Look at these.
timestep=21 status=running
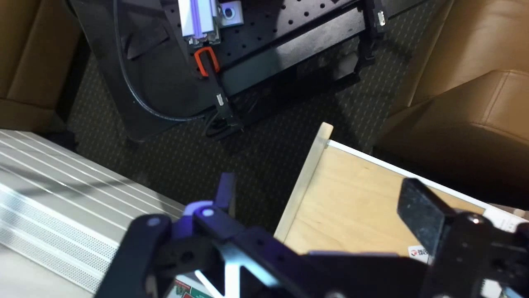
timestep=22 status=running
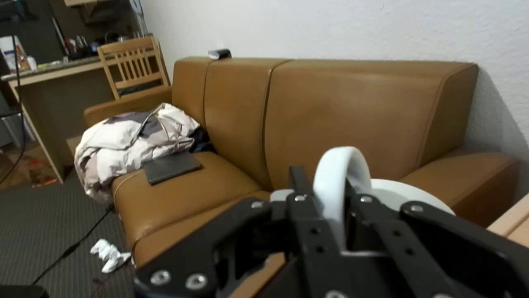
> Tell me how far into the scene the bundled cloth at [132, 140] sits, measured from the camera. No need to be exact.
The depth of the bundled cloth at [132, 140] is 1507 mm.
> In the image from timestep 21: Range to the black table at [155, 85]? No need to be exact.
The black table at [155, 85] appears at a camera distance of 468 mm.
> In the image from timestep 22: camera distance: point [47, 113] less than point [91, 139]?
No
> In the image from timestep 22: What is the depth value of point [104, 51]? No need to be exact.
From where the picture was taken, point [104, 51] is about 2429 mm away.
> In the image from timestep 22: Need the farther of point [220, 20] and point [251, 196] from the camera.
Between point [220, 20] and point [251, 196], the more distant from the lens is point [220, 20].
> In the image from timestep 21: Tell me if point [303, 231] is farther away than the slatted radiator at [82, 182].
No
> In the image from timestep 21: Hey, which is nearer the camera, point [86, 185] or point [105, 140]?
Of point [86, 185] and point [105, 140], the one in front from the camera's view is point [86, 185].
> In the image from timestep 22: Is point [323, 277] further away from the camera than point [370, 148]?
No
